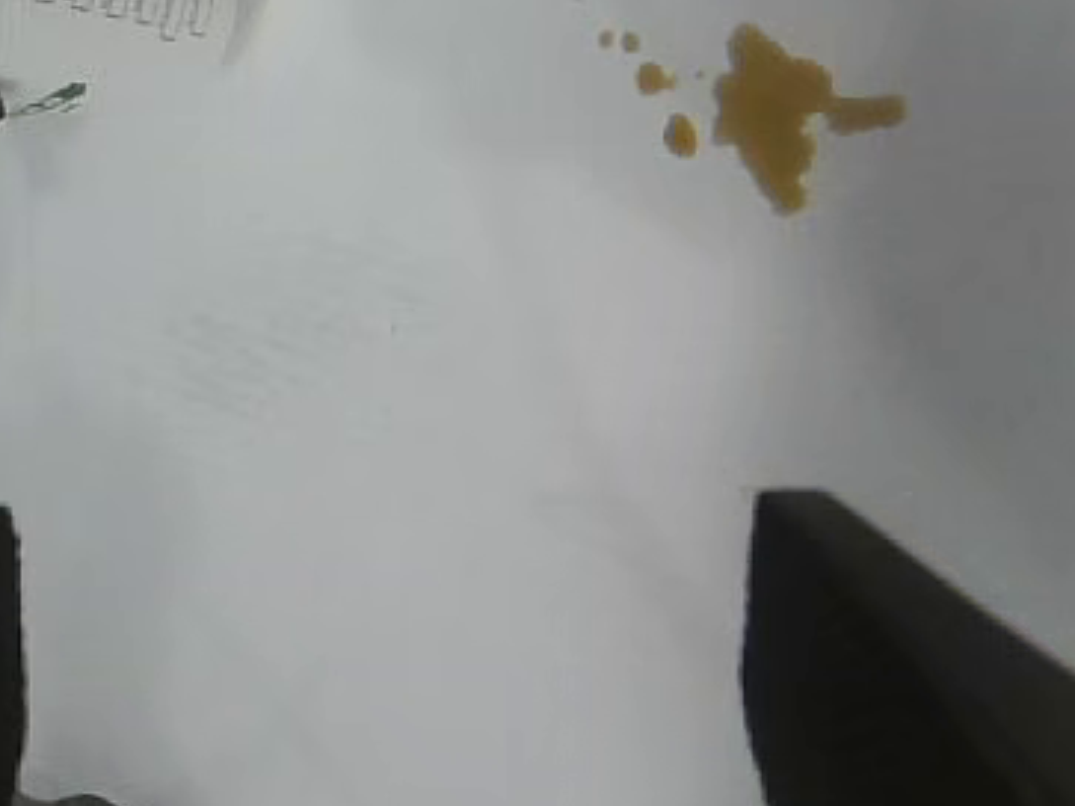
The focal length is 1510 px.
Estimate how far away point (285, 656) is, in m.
0.42
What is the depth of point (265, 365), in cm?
42.3
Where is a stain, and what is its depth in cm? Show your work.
Location: (774, 90)
Edge pixels: (763, 190), (822, 67)
Size in the image = √((822 - 763)² + (190 - 67)²) = 136 px
Real size ≈ 2.7 cm
Depth = focal length × real size / size in the image = 1510 × 2.7 / 136 = 30.0 cm
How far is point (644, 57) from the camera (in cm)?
32.9
